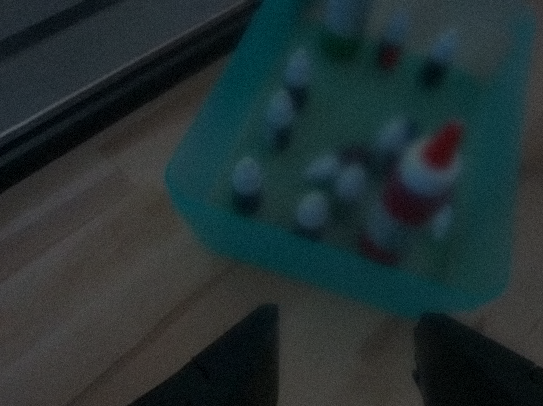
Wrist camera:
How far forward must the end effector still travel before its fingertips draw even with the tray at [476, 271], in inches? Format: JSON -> {"result_in": 6}
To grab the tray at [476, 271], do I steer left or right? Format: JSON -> {"result": "right"}
